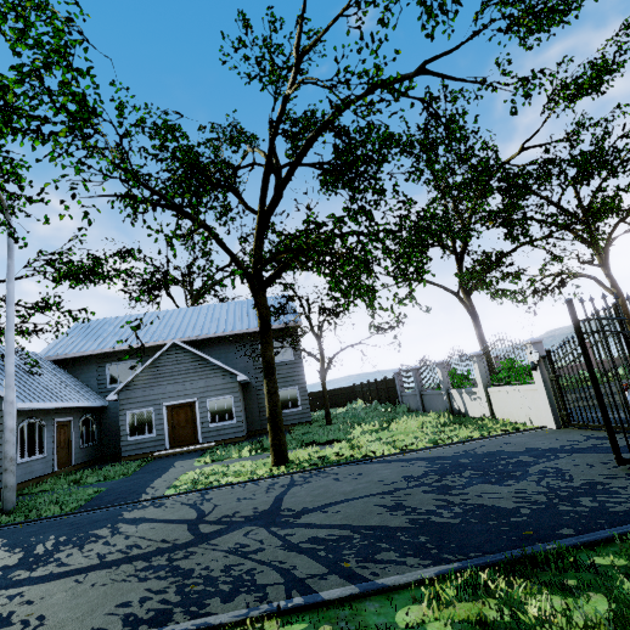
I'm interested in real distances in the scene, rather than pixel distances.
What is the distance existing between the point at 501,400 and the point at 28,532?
14209mm

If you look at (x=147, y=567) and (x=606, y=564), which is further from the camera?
(x=147, y=567)

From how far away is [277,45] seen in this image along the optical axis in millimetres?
11920

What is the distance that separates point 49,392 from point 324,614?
1824cm

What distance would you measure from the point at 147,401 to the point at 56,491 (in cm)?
748

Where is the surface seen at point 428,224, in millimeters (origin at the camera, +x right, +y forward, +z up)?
(4623, 16024, 3714)

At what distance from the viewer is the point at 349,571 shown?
15.0 ft

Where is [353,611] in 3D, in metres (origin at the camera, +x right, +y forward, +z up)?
(0.35, 3.74, -2.79)

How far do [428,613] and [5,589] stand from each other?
5.98 m

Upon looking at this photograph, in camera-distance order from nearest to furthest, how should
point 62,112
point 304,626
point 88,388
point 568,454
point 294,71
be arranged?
point 304,626 → point 62,112 → point 568,454 → point 294,71 → point 88,388

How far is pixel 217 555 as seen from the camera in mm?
5628

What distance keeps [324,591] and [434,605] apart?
4.23 ft

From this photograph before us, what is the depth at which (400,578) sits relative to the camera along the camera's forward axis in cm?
426

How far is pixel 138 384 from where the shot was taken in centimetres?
1976

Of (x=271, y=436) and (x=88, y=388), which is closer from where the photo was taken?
(x=271, y=436)

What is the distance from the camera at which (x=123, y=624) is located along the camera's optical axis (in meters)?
4.12

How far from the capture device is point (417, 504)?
655 centimetres

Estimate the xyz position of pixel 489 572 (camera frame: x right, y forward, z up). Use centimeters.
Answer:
(173, 399, -256)

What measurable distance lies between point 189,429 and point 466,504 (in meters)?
16.3

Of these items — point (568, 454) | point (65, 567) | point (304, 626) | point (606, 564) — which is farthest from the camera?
point (568, 454)

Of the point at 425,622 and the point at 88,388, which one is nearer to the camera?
the point at 425,622

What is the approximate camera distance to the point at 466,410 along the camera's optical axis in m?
16.6

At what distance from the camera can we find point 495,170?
73.7ft
